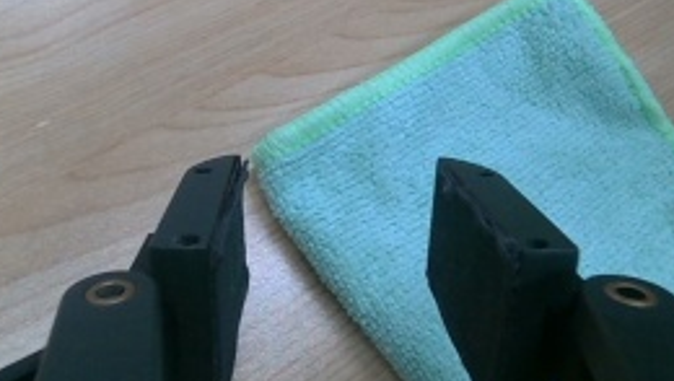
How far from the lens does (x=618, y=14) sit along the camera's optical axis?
0.725 feet

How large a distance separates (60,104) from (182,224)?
88 mm

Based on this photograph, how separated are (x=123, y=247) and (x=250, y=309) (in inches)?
1.36

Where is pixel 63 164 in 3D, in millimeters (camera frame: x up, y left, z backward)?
(7, 71, -141)

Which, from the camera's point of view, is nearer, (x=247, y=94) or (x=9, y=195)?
(x=9, y=195)

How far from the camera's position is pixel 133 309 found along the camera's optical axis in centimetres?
6.9

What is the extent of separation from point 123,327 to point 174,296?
0.042ft

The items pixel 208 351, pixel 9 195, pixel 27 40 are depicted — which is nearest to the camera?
pixel 208 351

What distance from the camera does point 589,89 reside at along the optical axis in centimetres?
17.7

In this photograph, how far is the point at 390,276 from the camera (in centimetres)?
13.1

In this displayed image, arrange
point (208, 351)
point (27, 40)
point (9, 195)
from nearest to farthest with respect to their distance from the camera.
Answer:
point (208, 351) → point (9, 195) → point (27, 40)

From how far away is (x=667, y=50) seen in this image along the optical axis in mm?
218

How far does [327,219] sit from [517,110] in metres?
0.07

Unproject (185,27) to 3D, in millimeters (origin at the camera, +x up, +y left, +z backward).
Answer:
(50, 47, -171)

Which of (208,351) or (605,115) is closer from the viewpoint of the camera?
(208,351)

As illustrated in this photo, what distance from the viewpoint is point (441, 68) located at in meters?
0.17

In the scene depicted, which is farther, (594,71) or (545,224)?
(594,71)

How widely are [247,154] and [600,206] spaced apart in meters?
0.10

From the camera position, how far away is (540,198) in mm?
161

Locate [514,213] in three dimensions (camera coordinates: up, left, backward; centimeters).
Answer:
(-0.4, -2.6, -8.5)

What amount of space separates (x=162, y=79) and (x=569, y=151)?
12.1cm

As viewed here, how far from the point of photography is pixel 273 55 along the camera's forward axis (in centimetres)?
17.4

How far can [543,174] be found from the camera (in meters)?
0.17
